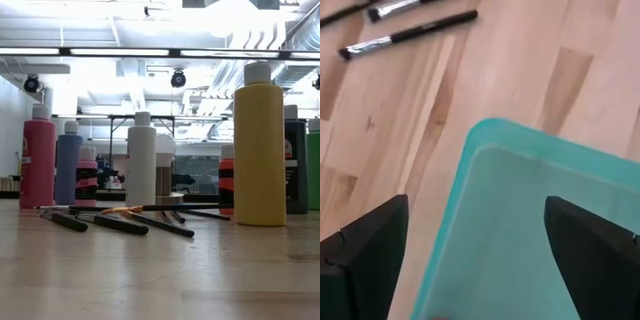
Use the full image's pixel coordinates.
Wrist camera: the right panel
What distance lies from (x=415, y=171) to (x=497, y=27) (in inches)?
6.04

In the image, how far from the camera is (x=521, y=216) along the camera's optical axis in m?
0.26

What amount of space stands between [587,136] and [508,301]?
162mm

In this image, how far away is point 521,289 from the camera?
25.6 centimetres

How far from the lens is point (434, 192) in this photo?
0.842 feet

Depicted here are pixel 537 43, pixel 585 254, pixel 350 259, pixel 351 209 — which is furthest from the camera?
pixel 537 43

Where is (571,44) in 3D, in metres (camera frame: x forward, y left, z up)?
(0.274, -0.082, 0.105)

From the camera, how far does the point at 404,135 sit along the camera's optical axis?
0.848ft

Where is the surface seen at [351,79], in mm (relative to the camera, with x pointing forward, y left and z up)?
(259, 121, 76)

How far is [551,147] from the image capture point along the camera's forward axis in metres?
0.27

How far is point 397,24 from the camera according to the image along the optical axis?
26.5 cm

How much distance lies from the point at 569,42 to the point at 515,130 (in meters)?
0.10

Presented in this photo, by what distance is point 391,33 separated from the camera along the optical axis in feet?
0.86

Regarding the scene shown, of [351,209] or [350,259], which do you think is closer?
[350,259]

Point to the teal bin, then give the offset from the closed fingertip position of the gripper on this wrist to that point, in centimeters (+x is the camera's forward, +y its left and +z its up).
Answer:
(514,231), offset (14.9, -3.1, -4.3)

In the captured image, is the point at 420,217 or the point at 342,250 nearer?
the point at 342,250

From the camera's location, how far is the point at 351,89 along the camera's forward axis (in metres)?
0.26

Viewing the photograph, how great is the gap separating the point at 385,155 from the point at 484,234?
0.11 meters
